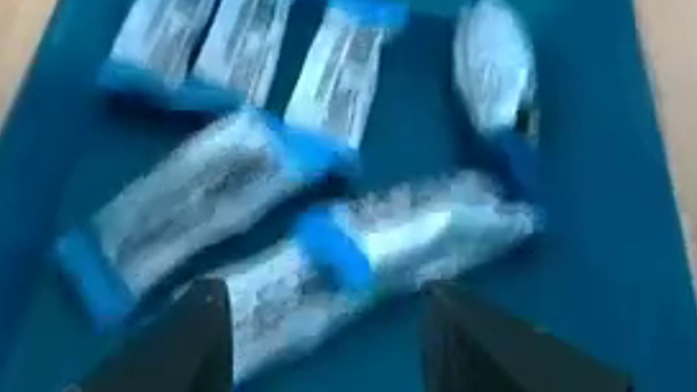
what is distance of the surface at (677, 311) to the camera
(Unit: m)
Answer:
About 0.226 metres
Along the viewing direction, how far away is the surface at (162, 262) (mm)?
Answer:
About 252 millimetres
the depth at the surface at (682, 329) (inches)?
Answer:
About 8.7 inches
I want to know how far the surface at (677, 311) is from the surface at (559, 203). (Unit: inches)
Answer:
About 3.3 inches
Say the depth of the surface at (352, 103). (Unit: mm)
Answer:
About 305 millimetres
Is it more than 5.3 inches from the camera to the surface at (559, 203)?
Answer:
Yes
